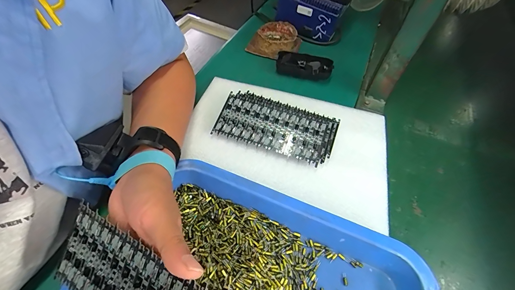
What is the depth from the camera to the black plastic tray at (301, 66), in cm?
50.5
